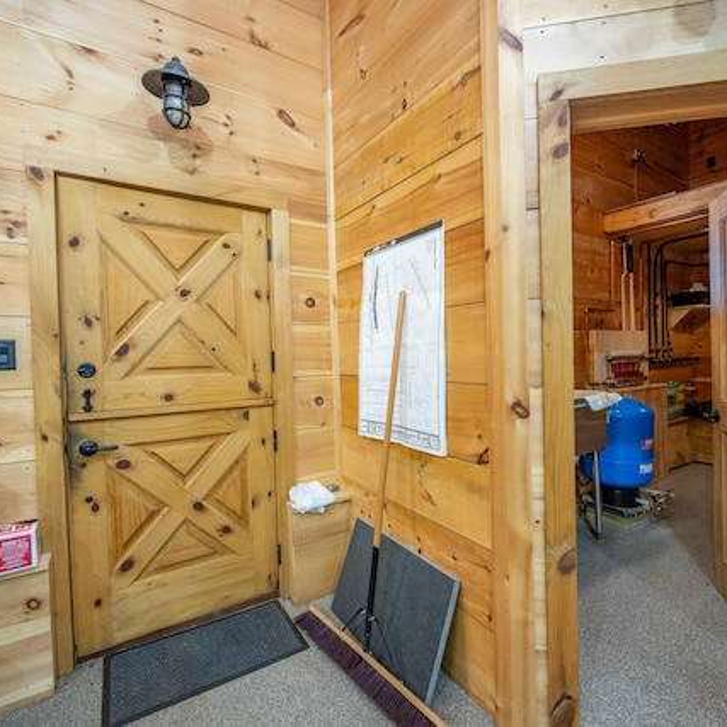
Q: I need the length of the wooden wall trim located at [50, 406].
1) 4.32m
2) 1.99m
A: 2) 1.99m
Q: I'm curious how wide the wooden wall trim located at [50, 406] is.
1) 0.05m
2) 0.10m
A: 2) 0.10m
Q: Width of the broom handle located at [389, 424] please.
A: 0.03m
Q: How much does the white paper on wall measure along its longest side?
1) 2.27m
2) 0.86m
3) 1.39m
4) 0.53m
A: 2) 0.86m
Q: Looking at the picture, what's the actual width of the door frame located at [55, 372]?
1) 1.58m
2) 1.03m
3) 2.40m
A: 2) 1.03m
Q: How long does the door frame located at [55, 372] measure from end to end?
1) 3.30m
2) 1.98m
A: 2) 1.98m
